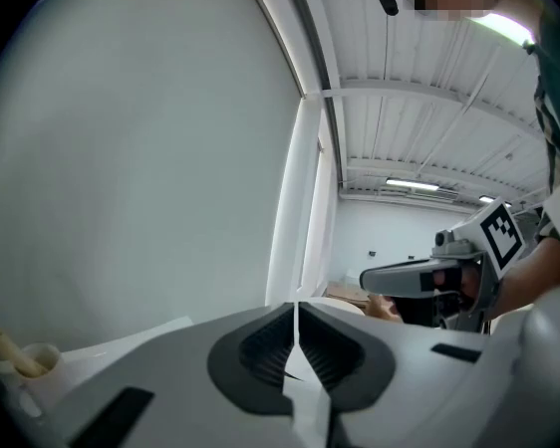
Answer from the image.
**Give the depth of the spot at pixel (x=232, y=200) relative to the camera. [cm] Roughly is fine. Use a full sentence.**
From the viewpoint of this photo, the spot at pixel (x=232, y=200) is 67 cm away.

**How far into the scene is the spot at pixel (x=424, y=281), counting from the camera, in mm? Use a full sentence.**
The spot at pixel (x=424, y=281) lies at roughly 93 mm from the camera.

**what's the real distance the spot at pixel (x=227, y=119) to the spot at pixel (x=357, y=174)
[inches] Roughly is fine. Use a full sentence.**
As the crow flies, the spot at pixel (x=227, y=119) to the spot at pixel (x=357, y=174) is 134 in.

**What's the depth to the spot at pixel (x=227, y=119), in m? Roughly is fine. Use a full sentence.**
The range from the camera to the spot at pixel (x=227, y=119) is 0.56 m.

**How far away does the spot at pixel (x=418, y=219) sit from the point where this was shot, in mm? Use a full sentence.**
From the viewpoint of this photo, the spot at pixel (x=418, y=219) is 3076 mm away.

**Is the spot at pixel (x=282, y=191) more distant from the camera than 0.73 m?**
yes

